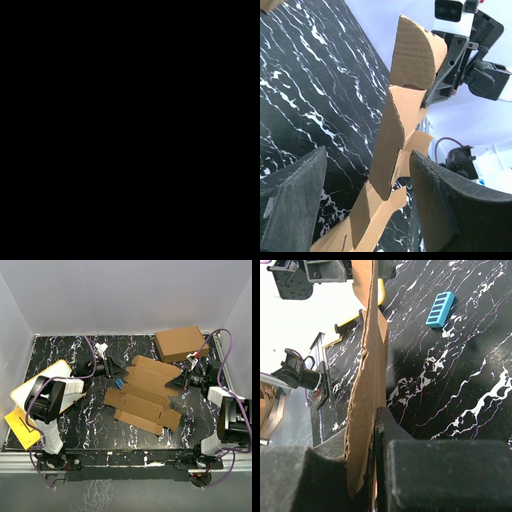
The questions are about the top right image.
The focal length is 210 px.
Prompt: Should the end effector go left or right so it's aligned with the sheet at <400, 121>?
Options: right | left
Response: right

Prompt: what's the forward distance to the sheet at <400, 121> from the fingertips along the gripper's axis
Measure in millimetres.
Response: 12 mm

